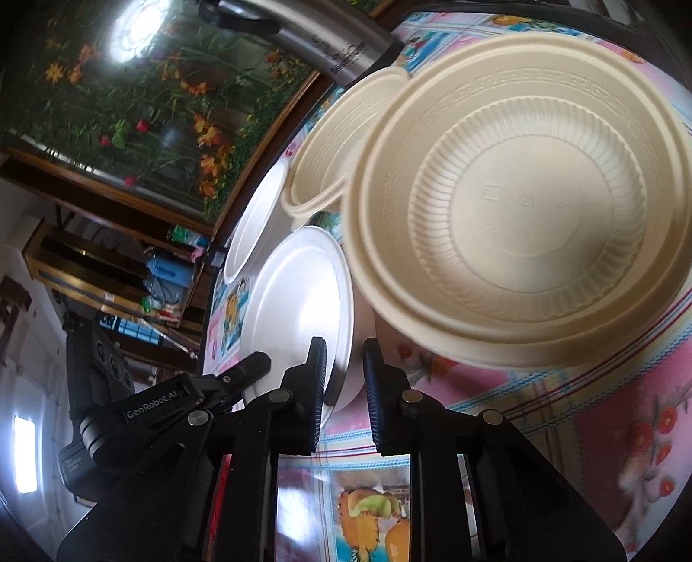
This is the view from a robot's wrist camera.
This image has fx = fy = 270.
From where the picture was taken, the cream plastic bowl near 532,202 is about 97 mm away.
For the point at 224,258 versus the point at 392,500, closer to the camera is the point at 392,500.
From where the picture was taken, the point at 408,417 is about 72 mm away.
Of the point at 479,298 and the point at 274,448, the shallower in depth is the point at 274,448.
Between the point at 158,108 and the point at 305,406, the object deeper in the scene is the point at 158,108.
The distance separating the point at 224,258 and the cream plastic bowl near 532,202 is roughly 636 mm.
